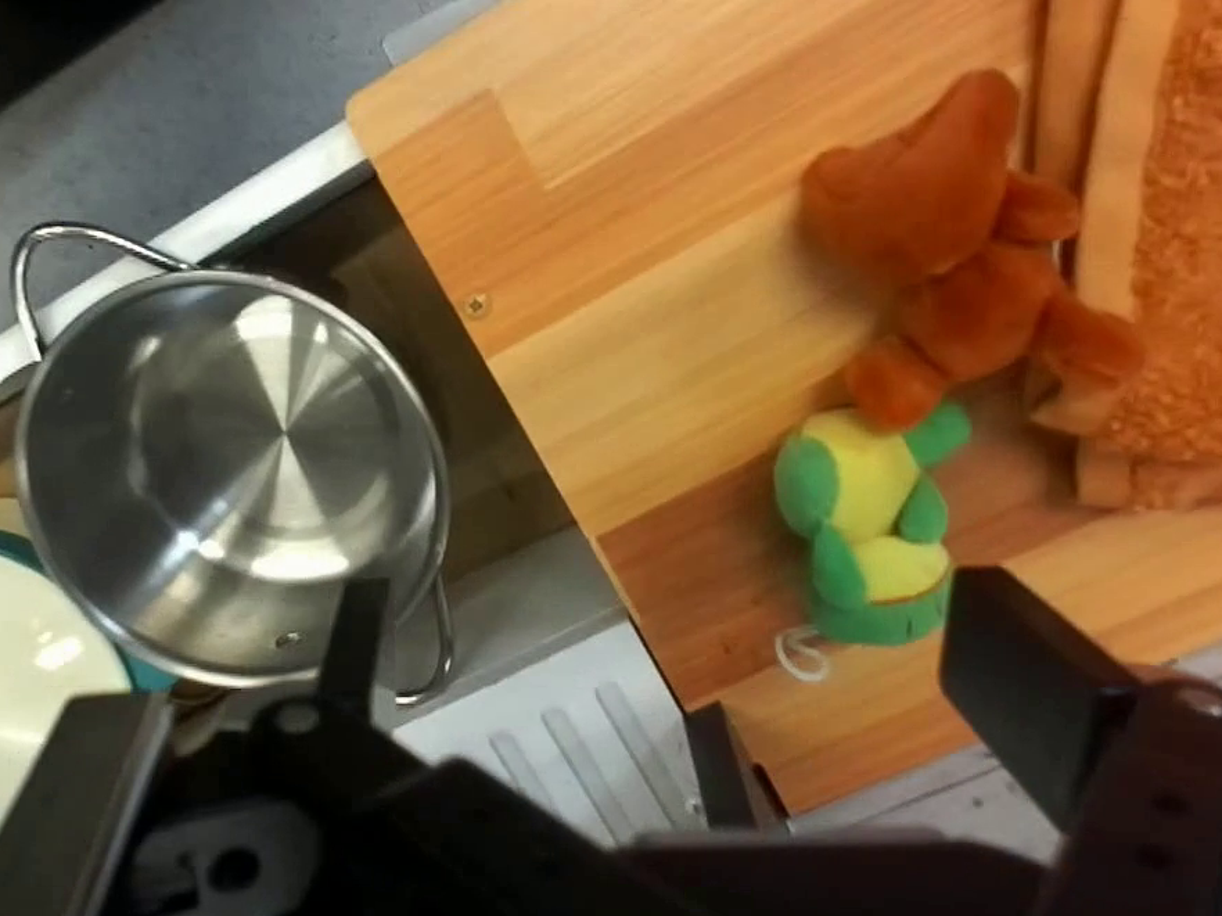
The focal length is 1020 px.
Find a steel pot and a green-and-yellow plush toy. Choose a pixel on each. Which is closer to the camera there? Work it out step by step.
Steel pot: pixel (233, 476), depth: about 34.7 cm
Green-and-yellow plush toy: pixel (861, 500), depth: about 25.6 cm
Comparison: 25.6 < 34.7
Closer: green-and-yellow plush toy
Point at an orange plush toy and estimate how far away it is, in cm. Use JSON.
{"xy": [941, 223], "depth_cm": 23.5}
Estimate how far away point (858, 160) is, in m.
0.249
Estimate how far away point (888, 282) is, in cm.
25.6
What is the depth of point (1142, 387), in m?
0.256
